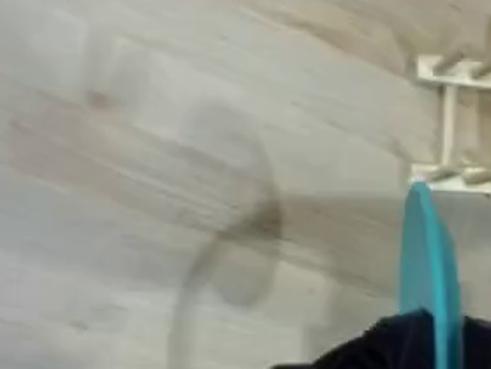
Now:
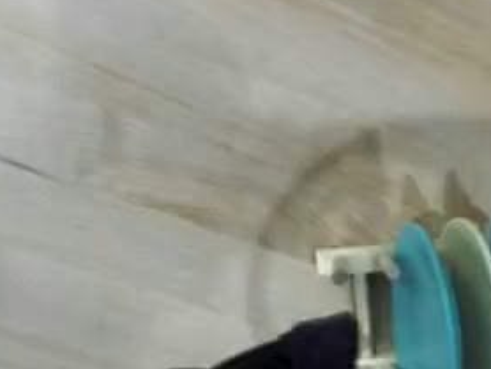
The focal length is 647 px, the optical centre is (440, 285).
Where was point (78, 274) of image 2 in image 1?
[218, 84]
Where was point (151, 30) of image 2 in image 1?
out of view
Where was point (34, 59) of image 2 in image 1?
out of view
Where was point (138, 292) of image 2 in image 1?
[273, 105]
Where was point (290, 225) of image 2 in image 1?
[412, 52]
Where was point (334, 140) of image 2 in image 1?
out of view
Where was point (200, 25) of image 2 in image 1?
out of view
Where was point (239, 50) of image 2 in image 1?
out of view
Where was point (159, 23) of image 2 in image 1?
out of view
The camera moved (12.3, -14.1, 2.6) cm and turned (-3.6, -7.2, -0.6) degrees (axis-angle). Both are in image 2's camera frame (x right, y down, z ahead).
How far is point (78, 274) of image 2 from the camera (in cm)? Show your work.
In image 1: (218, 84)
Lens distortion: small
Without the rotation = (218, 84) rotated by (3.6, 7.2, 0.6) degrees = (304, 44)
Shift in y = 44 - 274 = -230 px
Pixels from centre = 44 - 285 = -241 px
Depth = (focal length * move down - pixels from centre * move ahead) / shift = (647 * (-14.1) - (-241) * 2.6) / (-230) = (-9122.7 - (-626.6)) / (-230) = -8496.1 / (-230) = 36.9 cm
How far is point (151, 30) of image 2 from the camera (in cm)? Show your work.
In image 1: out of view, so can't triangulate
Estimated depth ≈ 35.2 cm
